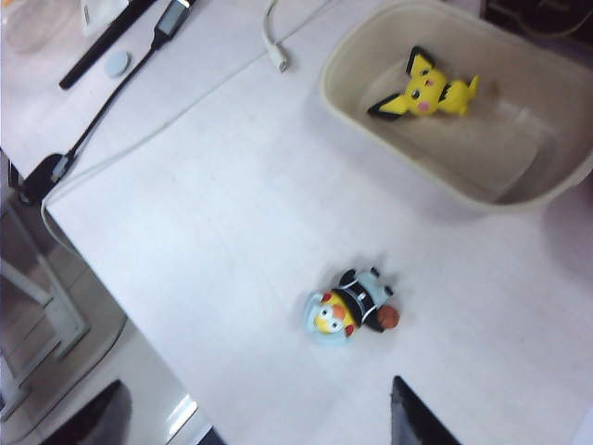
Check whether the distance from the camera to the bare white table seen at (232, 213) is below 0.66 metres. Yes.
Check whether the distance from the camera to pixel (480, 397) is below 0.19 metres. No.
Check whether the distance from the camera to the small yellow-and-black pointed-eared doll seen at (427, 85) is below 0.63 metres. Yes.
